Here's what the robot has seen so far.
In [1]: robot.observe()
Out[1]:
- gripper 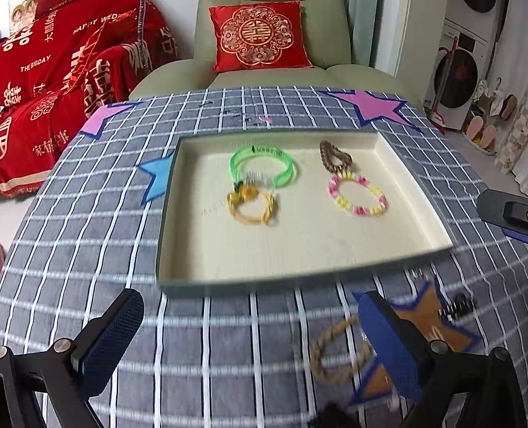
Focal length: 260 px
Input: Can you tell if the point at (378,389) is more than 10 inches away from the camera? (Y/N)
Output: N.
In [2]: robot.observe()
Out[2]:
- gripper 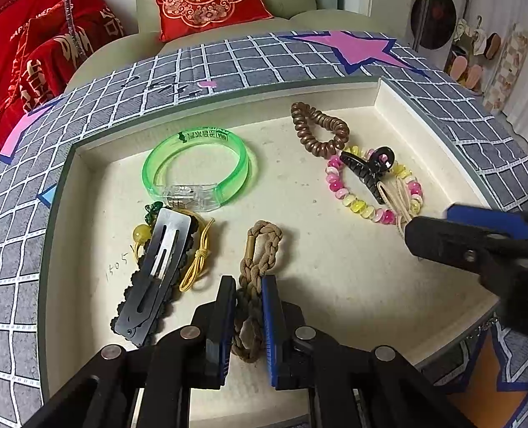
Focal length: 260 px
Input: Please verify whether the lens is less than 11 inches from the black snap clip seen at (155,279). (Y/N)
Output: Y.
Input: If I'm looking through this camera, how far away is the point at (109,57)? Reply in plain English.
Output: Close to 21.2 inches.
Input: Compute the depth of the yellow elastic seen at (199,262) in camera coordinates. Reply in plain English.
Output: Maybe 5.3 inches.
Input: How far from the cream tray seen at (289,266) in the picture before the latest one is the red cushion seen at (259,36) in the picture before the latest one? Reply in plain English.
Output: 40.4 inches
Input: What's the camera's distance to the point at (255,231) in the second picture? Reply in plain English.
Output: Roughly 5.6 inches from the viewpoint.
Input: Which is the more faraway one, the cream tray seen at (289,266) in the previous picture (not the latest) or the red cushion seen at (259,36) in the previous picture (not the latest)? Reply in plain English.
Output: the red cushion
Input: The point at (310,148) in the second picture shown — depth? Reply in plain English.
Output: It's 7.3 inches away.
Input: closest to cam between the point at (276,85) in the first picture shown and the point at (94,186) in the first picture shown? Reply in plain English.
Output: The closer one is the point at (94,186) in the first picture shown.
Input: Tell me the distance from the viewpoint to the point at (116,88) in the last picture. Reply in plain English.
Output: I'd say 11.4 inches.
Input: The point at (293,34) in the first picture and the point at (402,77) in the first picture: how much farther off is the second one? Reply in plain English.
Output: My estimate is 5.7 inches.
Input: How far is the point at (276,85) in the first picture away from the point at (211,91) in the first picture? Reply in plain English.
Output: The distance is about 15.2 inches.
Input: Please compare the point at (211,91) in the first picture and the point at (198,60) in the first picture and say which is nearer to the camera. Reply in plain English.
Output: Going with the point at (211,91) in the first picture.
